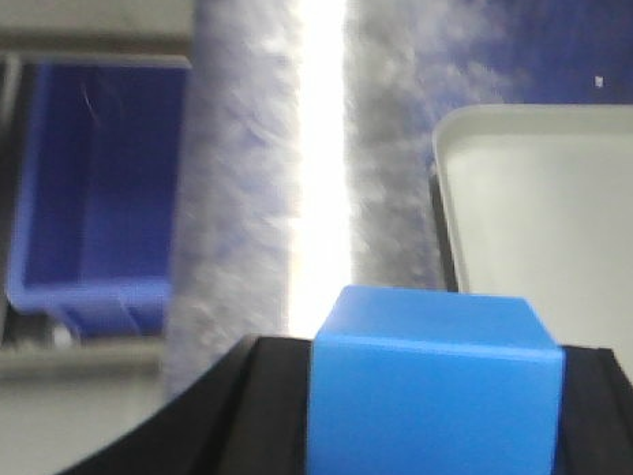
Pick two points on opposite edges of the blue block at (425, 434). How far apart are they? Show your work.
Physical span ≈ 3.3 cm
Opposite edges: (308, 425), (554, 444)
Apparent span = √((554 - 308)² + (444 - 425)²) = 247 px
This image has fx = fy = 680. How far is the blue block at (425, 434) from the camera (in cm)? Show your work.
Distance = focal length · physical span / apparent span = 680 · 3.3 / 247 = 9.1 cm
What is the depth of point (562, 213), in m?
0.358
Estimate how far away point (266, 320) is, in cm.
30.6
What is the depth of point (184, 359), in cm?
29.1
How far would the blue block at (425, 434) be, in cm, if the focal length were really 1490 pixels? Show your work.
Distance = focal length · physical span / apparent span = 1490 · 3.3 / 247 = 19.9 cm
